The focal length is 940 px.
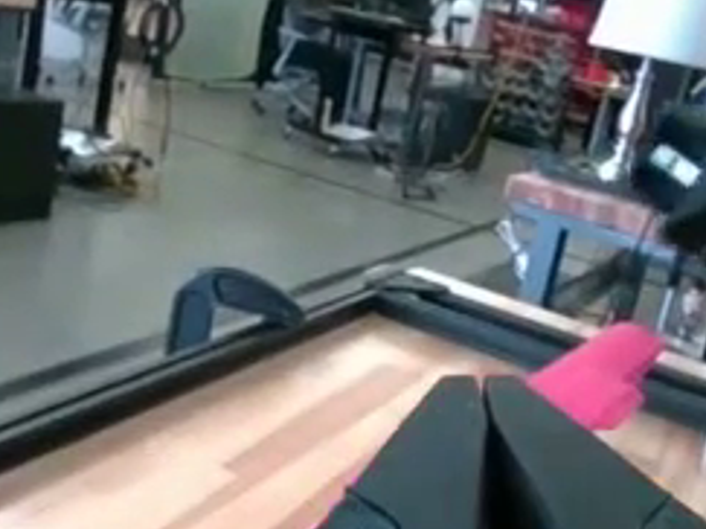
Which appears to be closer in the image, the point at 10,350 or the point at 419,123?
the point at 10,350

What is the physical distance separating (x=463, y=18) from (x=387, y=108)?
69.6 cm

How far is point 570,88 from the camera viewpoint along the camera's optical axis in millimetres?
5155

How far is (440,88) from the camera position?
17.258ft

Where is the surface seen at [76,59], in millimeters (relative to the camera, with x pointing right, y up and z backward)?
(-1405, 1049, -4892)

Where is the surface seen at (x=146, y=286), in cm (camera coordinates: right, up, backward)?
(-73.5, -7.8, -343.0)

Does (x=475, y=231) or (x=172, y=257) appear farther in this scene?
(x=475, y=231)

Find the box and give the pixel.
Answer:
(588, 373)

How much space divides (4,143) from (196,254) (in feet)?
2.768

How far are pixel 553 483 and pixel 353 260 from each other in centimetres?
416.4

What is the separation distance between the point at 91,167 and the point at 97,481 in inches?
161.33

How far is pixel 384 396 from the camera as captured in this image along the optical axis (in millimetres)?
683

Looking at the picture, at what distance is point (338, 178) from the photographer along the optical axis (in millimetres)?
5609

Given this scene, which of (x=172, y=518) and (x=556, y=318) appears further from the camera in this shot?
(x=556, y=318)

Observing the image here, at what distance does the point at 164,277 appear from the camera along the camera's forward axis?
3539mm

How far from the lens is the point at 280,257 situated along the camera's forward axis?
4.087 m

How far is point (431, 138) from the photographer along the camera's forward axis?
5.293m

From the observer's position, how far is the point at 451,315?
850 millimetres
